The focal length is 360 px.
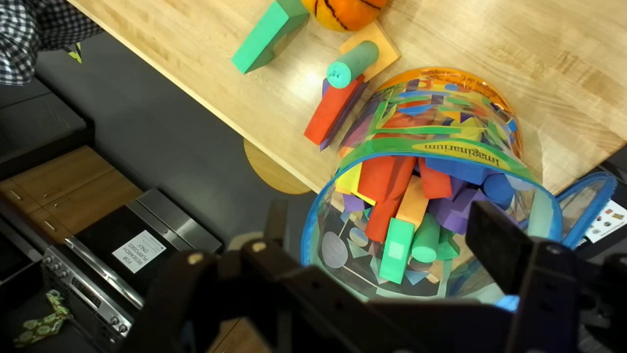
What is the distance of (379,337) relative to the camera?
7.2 cm

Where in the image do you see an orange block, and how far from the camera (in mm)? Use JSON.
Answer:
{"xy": [412, 202], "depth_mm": 554}

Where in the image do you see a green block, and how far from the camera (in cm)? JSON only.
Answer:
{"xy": [397, 251], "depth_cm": 56.5}

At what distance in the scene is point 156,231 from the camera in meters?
2.57

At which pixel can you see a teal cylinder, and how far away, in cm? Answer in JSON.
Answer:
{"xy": [353, 64], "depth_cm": 50.2}

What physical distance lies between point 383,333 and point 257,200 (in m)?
2.40

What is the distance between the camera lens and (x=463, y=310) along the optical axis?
0.302 feet

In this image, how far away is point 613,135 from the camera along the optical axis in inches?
20.12

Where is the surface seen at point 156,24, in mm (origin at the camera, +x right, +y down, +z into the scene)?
(-356, -342, 812)

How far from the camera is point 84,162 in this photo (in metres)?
2.68

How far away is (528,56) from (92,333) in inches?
114.98

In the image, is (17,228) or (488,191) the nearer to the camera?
(488,191)

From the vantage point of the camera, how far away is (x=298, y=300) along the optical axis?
0.09 metres

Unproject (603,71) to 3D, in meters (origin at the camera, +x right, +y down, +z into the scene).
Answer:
(0.389, -0.141, 0.482)

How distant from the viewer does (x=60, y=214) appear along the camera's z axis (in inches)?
92.19

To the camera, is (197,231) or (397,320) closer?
(397,320)

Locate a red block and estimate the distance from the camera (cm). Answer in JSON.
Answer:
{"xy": [334, 110], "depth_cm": 61.0}

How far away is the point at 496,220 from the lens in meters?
0.14

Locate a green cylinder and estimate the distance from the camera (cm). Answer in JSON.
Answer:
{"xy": [426, 239], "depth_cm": 55.5}

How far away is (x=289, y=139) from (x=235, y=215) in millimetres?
1941

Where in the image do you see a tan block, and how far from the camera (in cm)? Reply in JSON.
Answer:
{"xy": [384, 49], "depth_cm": 58.4}

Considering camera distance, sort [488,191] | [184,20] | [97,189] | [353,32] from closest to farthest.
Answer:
1. [488,191]
2. [353,32]
3. [184,20]
4. [97,189]

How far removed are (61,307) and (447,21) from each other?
9.330 ft
